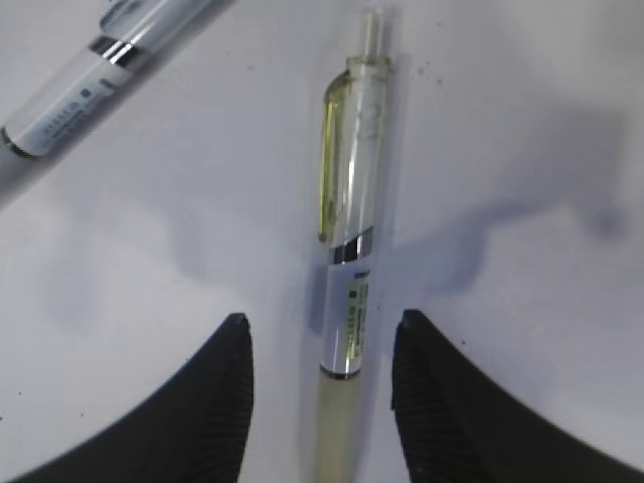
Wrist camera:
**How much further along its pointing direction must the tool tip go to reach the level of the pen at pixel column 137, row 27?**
Estimated 2.8 centimetres.

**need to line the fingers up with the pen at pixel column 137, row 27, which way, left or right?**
Should be left.

